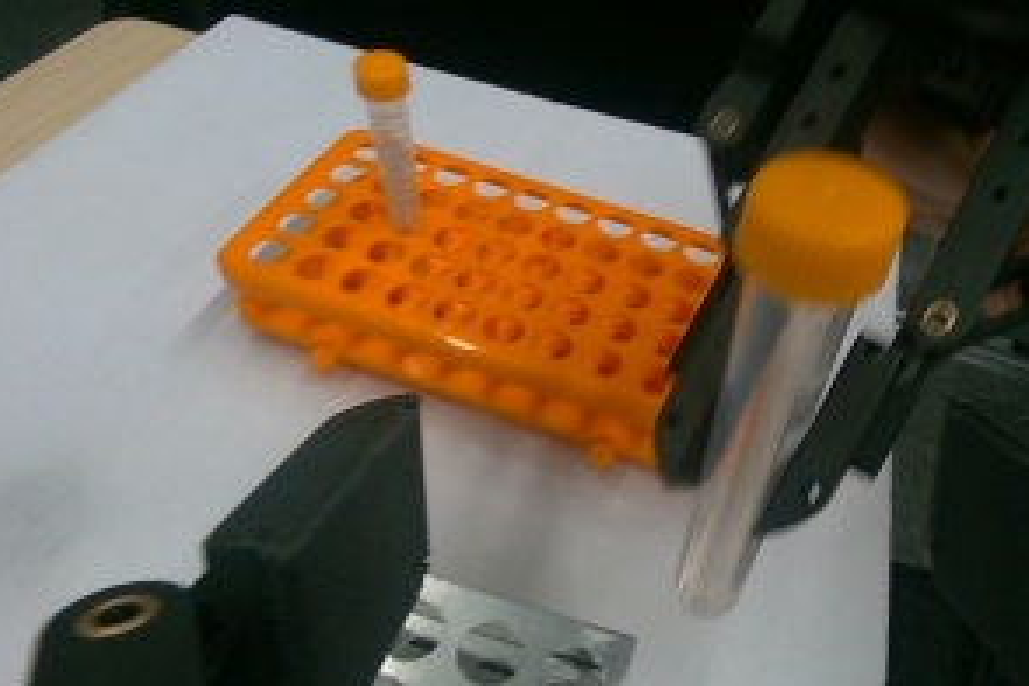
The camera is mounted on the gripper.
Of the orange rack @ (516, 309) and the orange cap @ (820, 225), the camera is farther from the orange rack.
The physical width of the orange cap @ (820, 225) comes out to 0.02 m.
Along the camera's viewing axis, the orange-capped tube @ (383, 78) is 0.29 m out.
